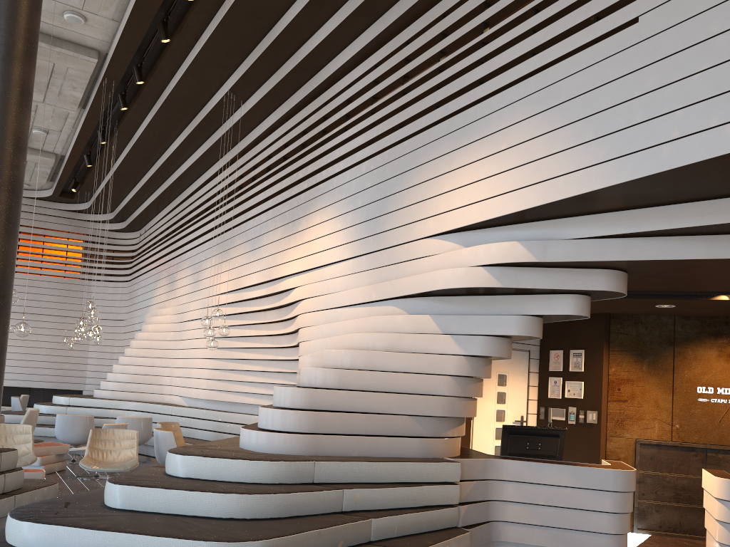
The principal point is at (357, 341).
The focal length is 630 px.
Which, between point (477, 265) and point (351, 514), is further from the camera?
point (477, 265)

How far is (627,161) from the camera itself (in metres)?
4.01

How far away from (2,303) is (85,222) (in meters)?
13.1

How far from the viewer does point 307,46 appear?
297 inches

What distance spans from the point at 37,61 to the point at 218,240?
3.71m

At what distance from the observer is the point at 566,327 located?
7931 mm

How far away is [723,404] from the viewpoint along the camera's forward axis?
7115 millimetres

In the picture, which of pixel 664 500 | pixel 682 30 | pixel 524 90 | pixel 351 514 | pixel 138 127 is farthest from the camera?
pixel 138 127

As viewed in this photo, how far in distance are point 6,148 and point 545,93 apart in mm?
4521

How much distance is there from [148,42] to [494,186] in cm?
621

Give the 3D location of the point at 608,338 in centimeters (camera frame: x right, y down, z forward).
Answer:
(299, -3, 749)

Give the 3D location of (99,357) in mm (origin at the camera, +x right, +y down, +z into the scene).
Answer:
(-7070, 451, 17208)

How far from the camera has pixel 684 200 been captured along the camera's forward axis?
432 cm

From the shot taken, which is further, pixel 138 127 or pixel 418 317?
pixel 138 127

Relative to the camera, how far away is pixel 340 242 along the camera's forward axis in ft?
23.4

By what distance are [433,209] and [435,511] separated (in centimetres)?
266

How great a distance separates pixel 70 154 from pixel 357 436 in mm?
11123

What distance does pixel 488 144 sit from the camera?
515cm

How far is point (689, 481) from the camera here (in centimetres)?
714

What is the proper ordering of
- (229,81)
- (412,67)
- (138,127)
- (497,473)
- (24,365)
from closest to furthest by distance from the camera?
(497,473) < (412,67) < (229,81) < (138,127) < (24,365)

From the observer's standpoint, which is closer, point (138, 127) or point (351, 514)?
point (351, 514)

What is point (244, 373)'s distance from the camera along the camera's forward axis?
33.7 ft

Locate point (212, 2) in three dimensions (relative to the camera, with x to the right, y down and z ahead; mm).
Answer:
(-1735, -4062, 7526)
